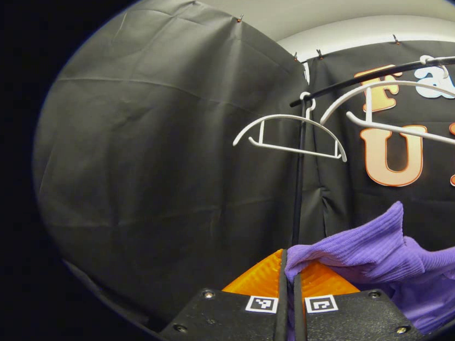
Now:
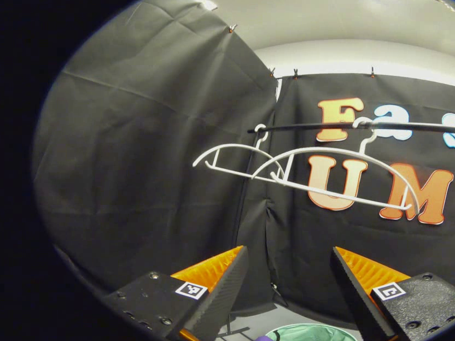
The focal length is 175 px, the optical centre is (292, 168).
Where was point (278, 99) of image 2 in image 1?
[310, 81]
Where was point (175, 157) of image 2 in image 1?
[211, 149]
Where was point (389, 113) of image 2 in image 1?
[429, 74]
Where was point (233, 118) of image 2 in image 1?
[268, 103]
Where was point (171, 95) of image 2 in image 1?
[192, 82]
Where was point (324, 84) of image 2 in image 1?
[354, 58]
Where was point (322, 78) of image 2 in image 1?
[349, 53]
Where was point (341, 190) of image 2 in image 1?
[404, 162]
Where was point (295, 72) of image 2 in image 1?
[319, 53]
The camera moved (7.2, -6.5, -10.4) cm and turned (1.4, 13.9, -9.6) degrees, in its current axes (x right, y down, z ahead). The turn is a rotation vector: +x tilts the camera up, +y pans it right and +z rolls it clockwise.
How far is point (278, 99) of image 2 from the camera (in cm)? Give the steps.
Same point in image 1: (310, 81)
Lens distortion: too large to triangulate
Depth ≈ 116.0 cm
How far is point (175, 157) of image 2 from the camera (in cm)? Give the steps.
Same point in image 1: (211, 149)
Lens distortion: too large to triangulate
Depth ≈ 52.8 cm
